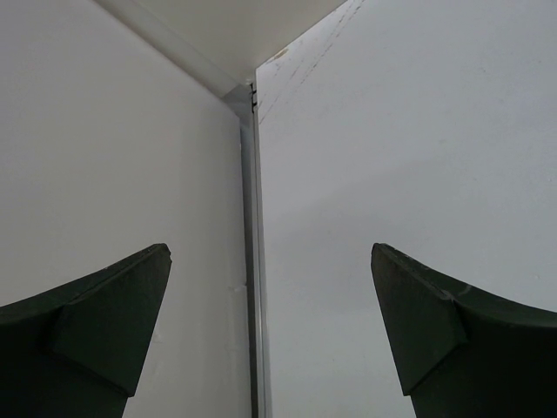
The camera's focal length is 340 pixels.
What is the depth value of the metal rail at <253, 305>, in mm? 505 millimetres
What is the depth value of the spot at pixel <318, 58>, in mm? 506 millimetres
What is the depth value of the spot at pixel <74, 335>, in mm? 84 millimetres
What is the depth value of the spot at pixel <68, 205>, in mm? 350 millimetres
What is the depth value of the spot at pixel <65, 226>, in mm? 341 millimetres
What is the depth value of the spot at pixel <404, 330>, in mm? 111 millimetres
